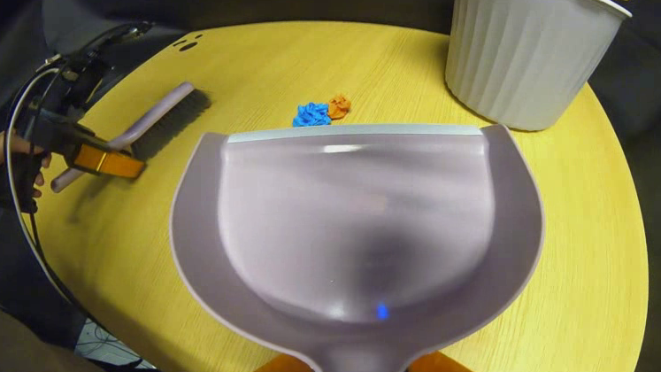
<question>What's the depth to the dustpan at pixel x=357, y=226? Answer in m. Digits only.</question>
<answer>0.170</answer>
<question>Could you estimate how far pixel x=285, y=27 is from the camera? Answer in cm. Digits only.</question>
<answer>53.7</answer>
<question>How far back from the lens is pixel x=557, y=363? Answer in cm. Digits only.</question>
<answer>13.3</answer>
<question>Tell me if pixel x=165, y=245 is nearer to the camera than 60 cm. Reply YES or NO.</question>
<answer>YES</answer>
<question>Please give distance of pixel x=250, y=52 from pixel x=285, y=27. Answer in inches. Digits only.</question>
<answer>5.2</answer>
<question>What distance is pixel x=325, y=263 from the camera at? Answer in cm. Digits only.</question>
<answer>16.2</answer>
